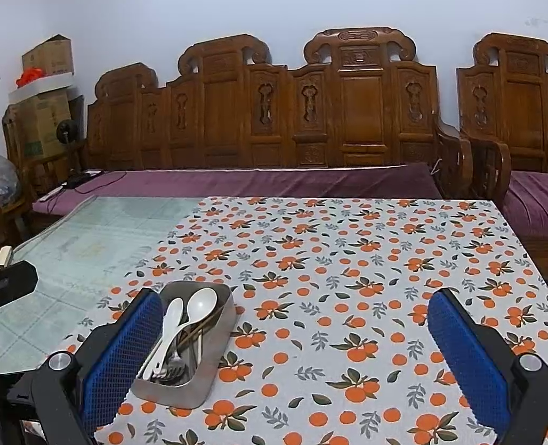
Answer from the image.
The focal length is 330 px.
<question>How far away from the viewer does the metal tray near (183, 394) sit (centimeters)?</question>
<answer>It's about 34.8 centimeters away.</answer>
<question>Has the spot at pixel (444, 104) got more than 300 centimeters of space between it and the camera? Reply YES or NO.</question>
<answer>NO</answer>
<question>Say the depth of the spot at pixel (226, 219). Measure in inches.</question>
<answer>It's 33.5 inches away.</answer>
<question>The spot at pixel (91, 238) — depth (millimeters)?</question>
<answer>The camera is 836 millimeters from the spot at pixel (91, 238).</answer>
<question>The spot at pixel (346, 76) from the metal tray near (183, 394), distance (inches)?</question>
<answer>Around 55.5 inches, point to point.</answer>
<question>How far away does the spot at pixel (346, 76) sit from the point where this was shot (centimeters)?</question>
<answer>About 136.5 centimeters.</answer>
